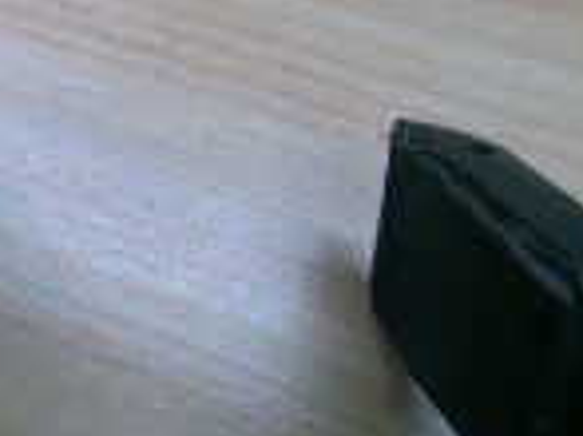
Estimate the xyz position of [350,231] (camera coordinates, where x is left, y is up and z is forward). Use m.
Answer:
(-0.007, -0.002, 0.117)

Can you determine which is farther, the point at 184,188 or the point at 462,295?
the point at 184,188

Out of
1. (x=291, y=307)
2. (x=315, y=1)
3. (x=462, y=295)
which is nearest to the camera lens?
(x=462, y=295)

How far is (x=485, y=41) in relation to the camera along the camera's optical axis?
5.32 inches

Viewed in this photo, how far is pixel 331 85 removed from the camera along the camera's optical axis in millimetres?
126

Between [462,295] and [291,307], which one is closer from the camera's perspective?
[462,295]

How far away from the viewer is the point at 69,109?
115 millimetres

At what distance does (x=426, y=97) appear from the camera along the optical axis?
0.13 meters

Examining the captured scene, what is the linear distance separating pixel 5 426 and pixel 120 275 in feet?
0.07

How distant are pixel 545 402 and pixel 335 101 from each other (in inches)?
2.39

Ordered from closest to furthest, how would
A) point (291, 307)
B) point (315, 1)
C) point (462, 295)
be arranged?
point (462, 295) → point (291, 307) → point (315, 1)

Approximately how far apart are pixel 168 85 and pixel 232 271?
0.094ft

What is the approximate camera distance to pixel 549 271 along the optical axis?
0.07m

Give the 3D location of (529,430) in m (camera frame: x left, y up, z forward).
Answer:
(-0.018, -0.016, 0.076)

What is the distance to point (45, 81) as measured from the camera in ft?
0.38

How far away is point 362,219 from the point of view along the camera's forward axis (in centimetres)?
11.8

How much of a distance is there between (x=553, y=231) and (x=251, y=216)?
0.05 meters

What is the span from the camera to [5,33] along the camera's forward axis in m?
0.12

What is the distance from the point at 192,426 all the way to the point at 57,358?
17mm

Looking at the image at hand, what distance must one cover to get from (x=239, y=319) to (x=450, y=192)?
3.5 centimetres

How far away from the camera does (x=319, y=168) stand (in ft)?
0.39

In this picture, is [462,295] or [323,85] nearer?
[462,295]

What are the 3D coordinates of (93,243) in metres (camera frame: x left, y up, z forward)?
(0.025, -0.003, 0.108)
